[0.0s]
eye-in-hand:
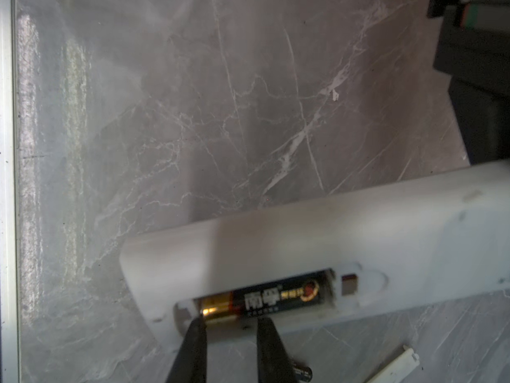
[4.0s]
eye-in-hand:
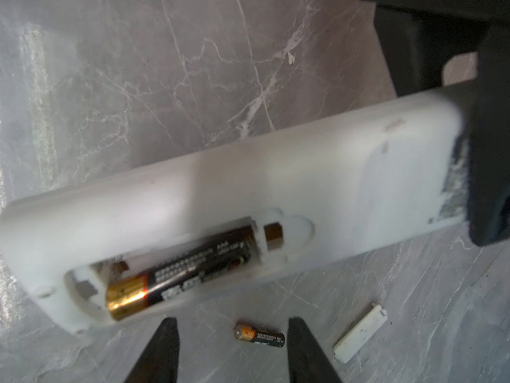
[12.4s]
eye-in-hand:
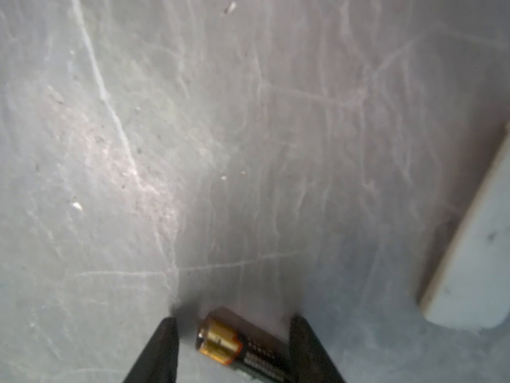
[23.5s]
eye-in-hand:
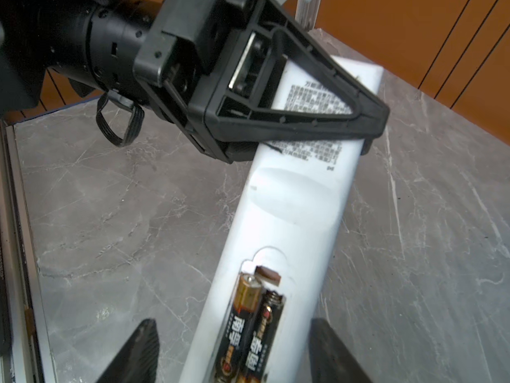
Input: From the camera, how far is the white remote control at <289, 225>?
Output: About 12.8 centimetres
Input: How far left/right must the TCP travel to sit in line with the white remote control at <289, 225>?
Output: 2.5 centimetres to the right
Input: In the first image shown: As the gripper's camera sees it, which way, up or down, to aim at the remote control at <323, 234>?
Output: Up
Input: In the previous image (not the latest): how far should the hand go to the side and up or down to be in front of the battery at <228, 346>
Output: 0.2 centimetres to the left / 0.3 centimetres down
